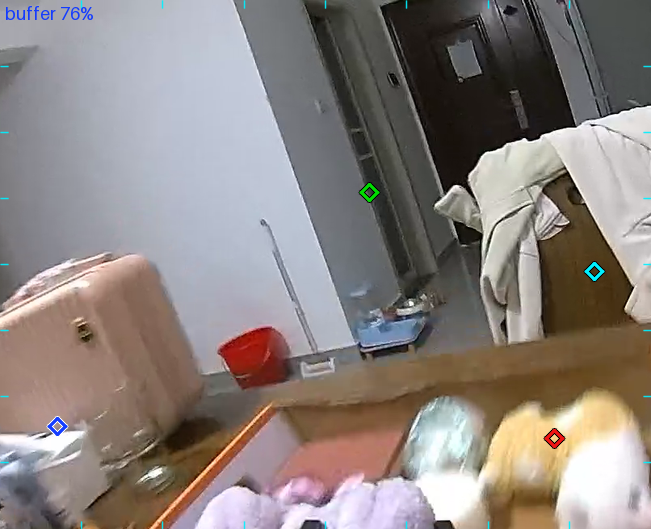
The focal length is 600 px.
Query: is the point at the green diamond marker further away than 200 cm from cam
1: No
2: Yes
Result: 2
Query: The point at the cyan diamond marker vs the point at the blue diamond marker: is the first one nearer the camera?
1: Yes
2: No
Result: 2
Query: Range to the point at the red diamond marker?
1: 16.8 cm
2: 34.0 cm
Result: 2
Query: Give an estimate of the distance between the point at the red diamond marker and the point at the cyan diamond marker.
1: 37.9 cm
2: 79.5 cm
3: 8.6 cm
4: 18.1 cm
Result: 2
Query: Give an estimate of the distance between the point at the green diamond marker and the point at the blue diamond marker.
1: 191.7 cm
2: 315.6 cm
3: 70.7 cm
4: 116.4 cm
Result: 2
